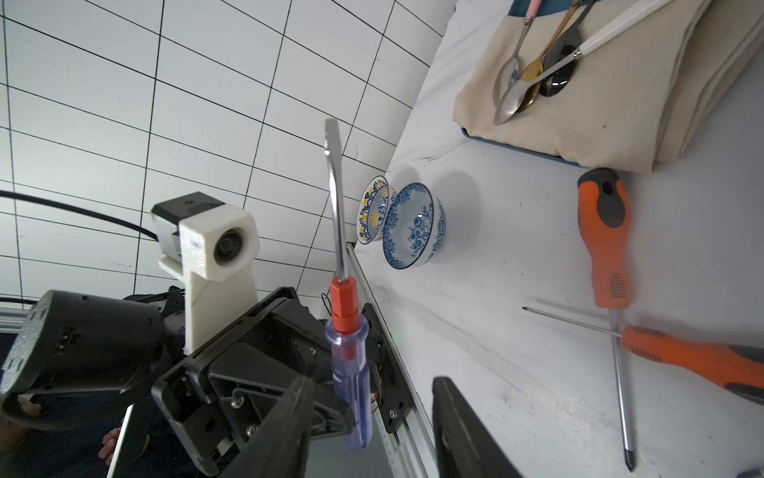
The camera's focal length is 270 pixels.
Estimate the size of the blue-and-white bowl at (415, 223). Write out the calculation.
Real size ≈ 11.6 cm
Edge pixels: (402, 268), (427, 188)
Size in the image = √((427 − 402)² + (268 − 188)²) = 84 px
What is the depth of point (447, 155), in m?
0.431
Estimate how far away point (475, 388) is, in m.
0.295
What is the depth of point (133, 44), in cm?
41.8
